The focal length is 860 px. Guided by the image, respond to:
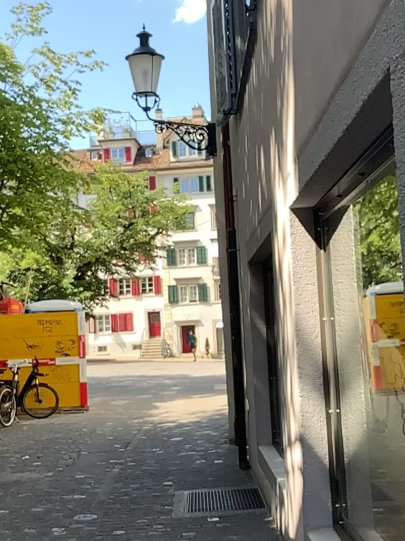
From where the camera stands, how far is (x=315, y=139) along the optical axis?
11.0 feet

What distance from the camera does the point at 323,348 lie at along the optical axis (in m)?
4.97

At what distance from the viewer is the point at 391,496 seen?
3561 millimetres

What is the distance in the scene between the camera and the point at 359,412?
4318 millimetres

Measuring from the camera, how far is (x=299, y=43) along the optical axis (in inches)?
158

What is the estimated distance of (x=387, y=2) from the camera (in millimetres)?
2112
